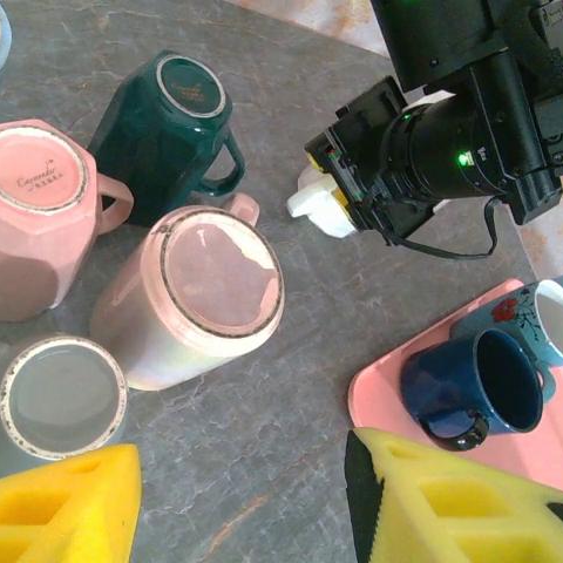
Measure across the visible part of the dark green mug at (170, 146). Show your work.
Actual span ≈ 8.9 cm
Edges: (130, 75), (196, 190)
Span in the image = sqrt((196 - 130)^2 + (190 - 75)^2) = 133 px
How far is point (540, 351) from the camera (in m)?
0.412
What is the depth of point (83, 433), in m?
0.193
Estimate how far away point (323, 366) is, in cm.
40.3
